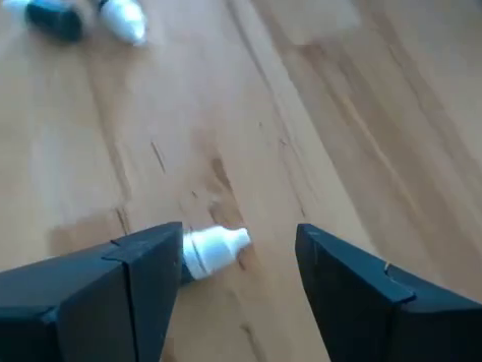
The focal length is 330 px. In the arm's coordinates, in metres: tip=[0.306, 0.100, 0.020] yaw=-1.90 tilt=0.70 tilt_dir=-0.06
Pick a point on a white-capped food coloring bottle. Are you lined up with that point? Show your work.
White-capped food coloring bottle: at (212, 248)
Going straight down, the gripper lands at: (254, 245)
Error right in the picture ≈ -0.015 m
Error up in the picture ≈ -0.002 m
Picture right, in the arm's axes = (cos(yaw), sin(yaw)) = (cos(-1.90), sin(-1.90)) = (-0.323, -0.946)
Picture up, in the arm's axes = (-sin(yaw), cos(yaw)) = (0.946, -0.323)
Move = error right × picture right + error up × picture up = -0.015 × (-0.323, -0.946) + (-0.002) × (0.946, -0.323) = (0.003, 0.015) m
Target = tip + move = (0.306, 0.100) + (0.003, 0.015) = (0.309, 0.115) m
Length of the move = √(0.003² + 0.015²) = 0.015 m
Lined up (within 0.02 m)? 0.015 < 0.02, so yes
